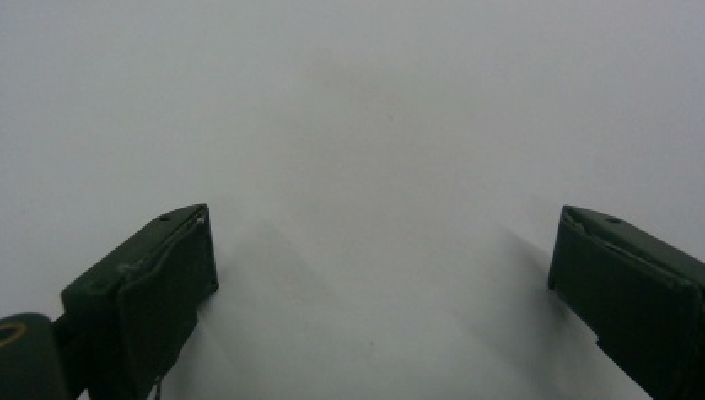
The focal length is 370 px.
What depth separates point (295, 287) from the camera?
0.10 meters

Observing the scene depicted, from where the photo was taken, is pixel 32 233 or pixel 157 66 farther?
pixel 157 66

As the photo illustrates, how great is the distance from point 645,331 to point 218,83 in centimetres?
14.0

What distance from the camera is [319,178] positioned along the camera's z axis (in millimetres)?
117

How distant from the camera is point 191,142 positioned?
4.80 inches

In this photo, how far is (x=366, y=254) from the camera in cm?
10.5

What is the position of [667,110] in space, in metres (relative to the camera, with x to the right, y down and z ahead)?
(0.116, -0.033, 0.134)

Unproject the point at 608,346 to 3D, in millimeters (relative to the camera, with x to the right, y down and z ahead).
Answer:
(52, 30, 74)

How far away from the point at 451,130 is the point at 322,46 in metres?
0.06

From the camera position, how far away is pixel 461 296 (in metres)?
0.10

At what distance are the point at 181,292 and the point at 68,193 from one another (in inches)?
2.83

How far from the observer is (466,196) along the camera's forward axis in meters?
0.12

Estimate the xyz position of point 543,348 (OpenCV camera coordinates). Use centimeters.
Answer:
(5.0, 3.8, 9.5)

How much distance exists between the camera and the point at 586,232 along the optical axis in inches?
3.07

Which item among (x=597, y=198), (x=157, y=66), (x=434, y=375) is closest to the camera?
(x=434, y=375)

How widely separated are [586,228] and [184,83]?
0.441ft

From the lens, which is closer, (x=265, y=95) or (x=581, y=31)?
(x=265, y=95)

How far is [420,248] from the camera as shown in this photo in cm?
10.6

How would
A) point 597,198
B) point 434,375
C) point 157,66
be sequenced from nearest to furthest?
1. point 434,375
2. point 597,198
3. point 157,66

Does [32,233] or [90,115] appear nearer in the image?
[32,233]

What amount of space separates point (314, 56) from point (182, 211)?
89 mm

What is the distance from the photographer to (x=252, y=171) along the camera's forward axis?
0.12 m

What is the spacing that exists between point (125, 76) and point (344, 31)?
8.6 centimetres
